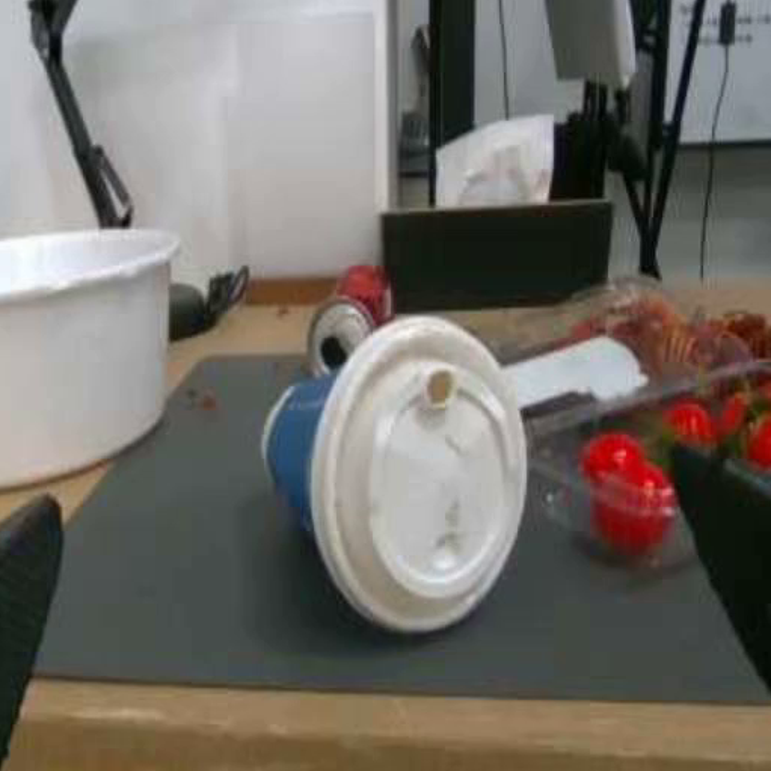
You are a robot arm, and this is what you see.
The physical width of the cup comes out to 0.086 metres.
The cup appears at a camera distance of 0.260 metres.
